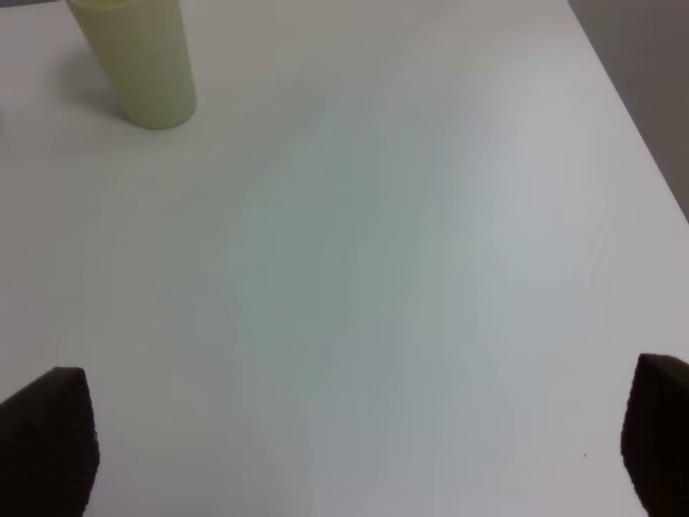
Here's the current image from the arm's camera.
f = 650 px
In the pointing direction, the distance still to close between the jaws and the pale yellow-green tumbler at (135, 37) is 0.349 metres.
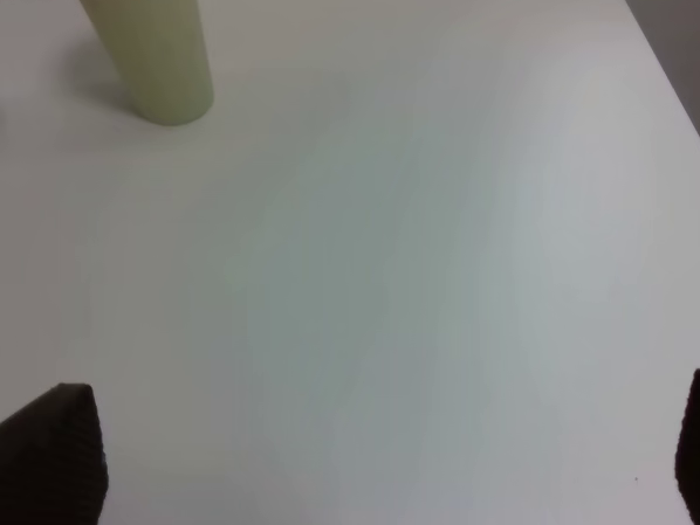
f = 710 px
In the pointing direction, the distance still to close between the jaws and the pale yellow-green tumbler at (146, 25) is 0.349 metres.
